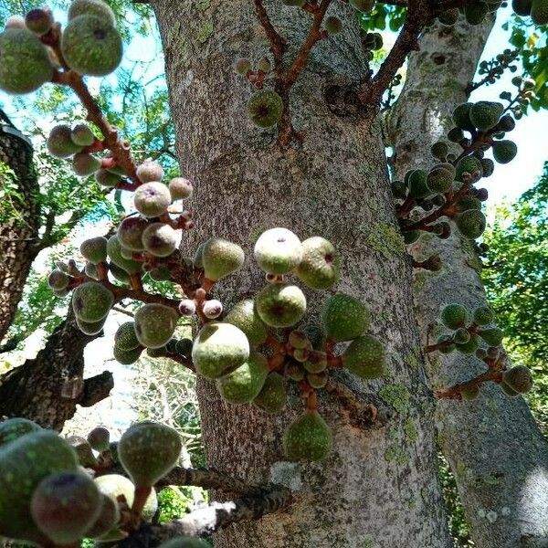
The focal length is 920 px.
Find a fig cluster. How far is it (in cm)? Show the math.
Location: (456, 174)
Endpoints: (410, 242), (501, 105)
Apparent size = √((501 − 410)² + (242 − 105)²) = 164 px
Real size ≈ 15.4 cm
Distance = focal length × real size / apparent size = 920 × 15.4 / 164 = 86.4 cm
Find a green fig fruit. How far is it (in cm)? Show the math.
Location: (149, 452)
Endpoints: (130, 477), (169, 427)
Apparent size = √((169 − 130)² + (477 − 427)²) = 63 px
Real size ≈ 3.5 cm
Distance = focal length × real size / apparent size = 920 × 3.5 / 63 = 51.1 cm
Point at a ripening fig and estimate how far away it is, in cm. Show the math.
Location: (66, 506)
Endpoints: (49, 538), (81, 473)
Apparent size = √((81 − 49)² + (538 − 473)²) = 72 px
Real size ≈ 3.4 cm
Distance = focal length × real size / apparent size = 920 × 3.4 / 72 = 43.4 cm
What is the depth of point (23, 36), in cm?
55.3
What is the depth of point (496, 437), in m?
1.124
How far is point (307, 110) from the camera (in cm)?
76.8
